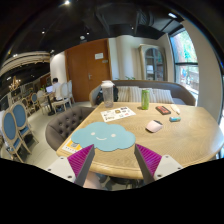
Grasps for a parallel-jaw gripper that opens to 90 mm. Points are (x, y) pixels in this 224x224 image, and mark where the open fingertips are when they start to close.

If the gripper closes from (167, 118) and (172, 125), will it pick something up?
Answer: No

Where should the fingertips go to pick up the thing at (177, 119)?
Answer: [[168, 117], [172, 123]]

